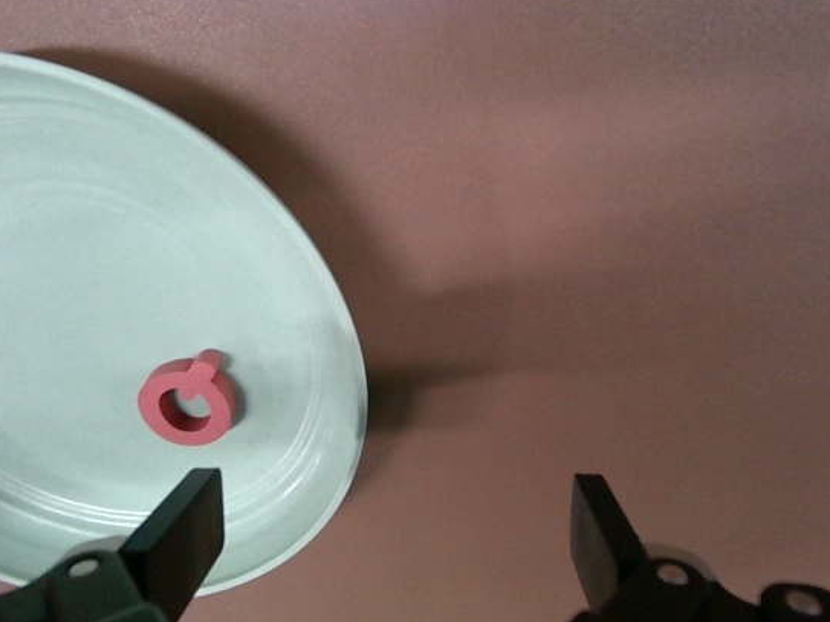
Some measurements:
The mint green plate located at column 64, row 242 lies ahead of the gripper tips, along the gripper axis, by 3.5 centimetres.
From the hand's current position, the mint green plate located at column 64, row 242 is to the left.
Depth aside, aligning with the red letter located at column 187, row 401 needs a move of 7.9 centimetres left and 1.4 centimetres up.
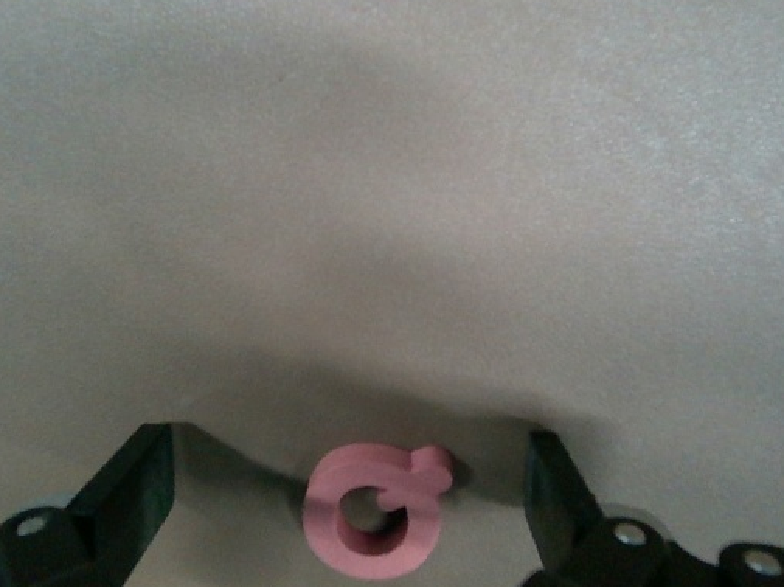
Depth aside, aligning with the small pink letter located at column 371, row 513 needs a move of 0.6 centimetres right and 0.6 centimetres down.
